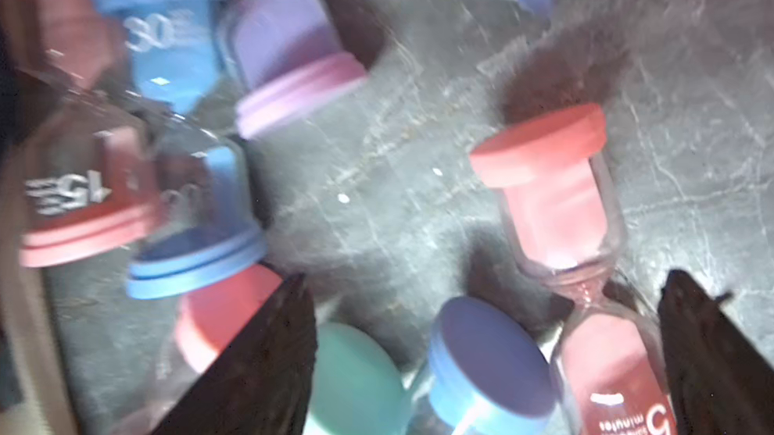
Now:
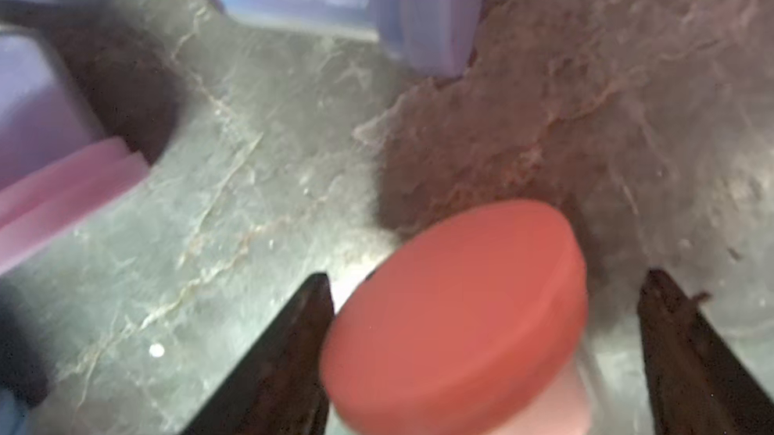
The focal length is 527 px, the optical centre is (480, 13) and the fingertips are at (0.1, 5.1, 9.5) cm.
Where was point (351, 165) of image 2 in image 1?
[474, 86]
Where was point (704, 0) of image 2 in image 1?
[676, 1]
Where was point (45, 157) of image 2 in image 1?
[325, 53]
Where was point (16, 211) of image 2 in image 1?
[314, 76]
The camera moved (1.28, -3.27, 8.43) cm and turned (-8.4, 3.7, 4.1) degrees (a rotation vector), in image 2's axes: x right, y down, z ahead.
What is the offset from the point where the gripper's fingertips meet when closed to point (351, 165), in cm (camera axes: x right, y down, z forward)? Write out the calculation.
Same point in image 1: (474, 86)
Lens distortion: small
With the camera's turn undone = (474, 86) rotated by (8.4, -3.7, -4.1) degrees = (443, 10)
Parallax in y = 10 - 165 = -155 px
Pixels from centre = 10 - 13 = -3 px
Depth = (focal length * move down - pixels from centre * move ahead) / parallax = (527 * (-3.27) - (-3) * 8.43) / (-155) = (-1723.29 - (-25.29)) / (-155) = -1698 / (-155) = 11.0 cm
Right of the camera = (x - centre x) * depth / focal length = (351 - 480) * 11.0 / 527 = -2.7 cm
Down from the camera = (y - centre y) * depth / focal length = (165 - 13) * 11.0 / 527 = 3.2 cm
From the fingertips = (right, down, depth) - fingertips = (-2.7, 3.2, 11.0) - (0.1, 5.1, 9.5) = (-2.8, -1.9, 1.5) cm
Between the fingers? no
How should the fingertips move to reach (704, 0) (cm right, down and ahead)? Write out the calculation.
Same point in image 1: (676, 1)
Lens distortion: small
With the camera's turn undone = (676, 1) rotated by (8.4, -3.7, -4.1) degrees = (637, -89)
Parallax in y = -89 - 0 = -89 px
Pixels from centre = -89 - 13 = -102 px
Depth = (focal length * move down - pixels from centre * move ahead) / parallax = (527 * (-3.27) - (-102) * 8.43) / (-89) = (-1723.29 - (-859.86)) / (-89) = -863.43 / (-89) = 9.7 cm
Right of the camera = (x - centre x) * depth / focal length = (704 - 480) * 9.7 / 527 = 4.1 cm
Down from the camera = (y - centre y) * depth / focal length = (0 - 13) * 9.7 / 527 = -0.2 cm
From the fingertips = (right, down, depth) - fingertips = (4.1, -0.2, 9.7) - (0.1, 5.1, 9.5) = (4.0, -5.3, 0.2) cm
Between the fingers? no
